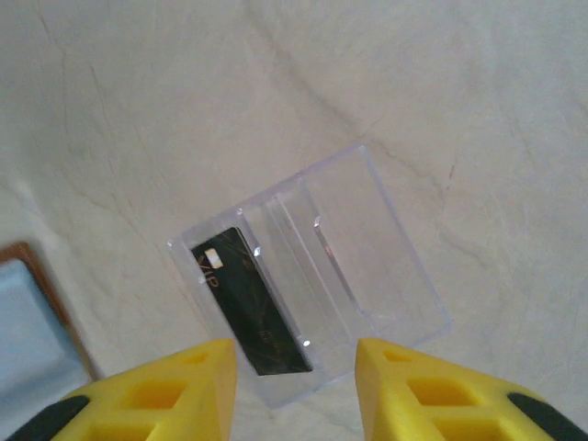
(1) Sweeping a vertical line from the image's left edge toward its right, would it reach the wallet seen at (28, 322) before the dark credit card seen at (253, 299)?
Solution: yes
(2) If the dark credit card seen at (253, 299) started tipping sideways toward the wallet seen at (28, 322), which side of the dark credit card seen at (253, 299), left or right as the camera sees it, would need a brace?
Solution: left
